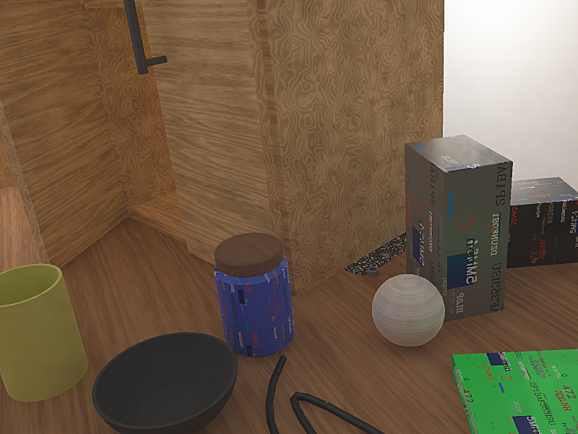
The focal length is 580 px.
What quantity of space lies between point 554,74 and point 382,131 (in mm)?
621

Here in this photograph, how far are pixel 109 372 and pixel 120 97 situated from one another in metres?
0.463

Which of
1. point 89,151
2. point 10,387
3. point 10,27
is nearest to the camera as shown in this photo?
point 10,387

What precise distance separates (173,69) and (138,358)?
0.312 m

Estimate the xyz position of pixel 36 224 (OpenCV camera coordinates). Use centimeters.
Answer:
(-31.1, 0.9, 71.6)

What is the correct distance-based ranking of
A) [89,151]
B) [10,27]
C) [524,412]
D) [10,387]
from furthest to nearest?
[89,151]
[10,27]
[10,387]
[524,412]

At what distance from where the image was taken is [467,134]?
1391mm

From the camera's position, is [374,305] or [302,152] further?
[302,152]

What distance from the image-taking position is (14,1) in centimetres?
66.5

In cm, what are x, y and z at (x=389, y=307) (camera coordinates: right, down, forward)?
(9.0, 8.1, 51.8)

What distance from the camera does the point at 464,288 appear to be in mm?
564

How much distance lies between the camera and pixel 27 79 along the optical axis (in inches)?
27.14

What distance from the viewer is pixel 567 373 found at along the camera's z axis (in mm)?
470

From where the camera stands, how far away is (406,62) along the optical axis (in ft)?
2.230

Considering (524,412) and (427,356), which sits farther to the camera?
(427,356)

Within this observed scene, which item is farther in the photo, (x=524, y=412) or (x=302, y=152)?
(x=302, y=152)

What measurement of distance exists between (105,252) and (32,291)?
23.7 centimetres

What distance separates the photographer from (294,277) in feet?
2.080

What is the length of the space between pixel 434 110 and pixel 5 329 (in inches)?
21.50

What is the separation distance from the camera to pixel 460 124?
140.5 cm

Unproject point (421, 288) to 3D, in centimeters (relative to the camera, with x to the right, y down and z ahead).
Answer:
(11.9, 6.4, 52.0)

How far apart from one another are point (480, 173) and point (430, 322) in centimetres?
14.0

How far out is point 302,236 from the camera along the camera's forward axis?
0.627 m
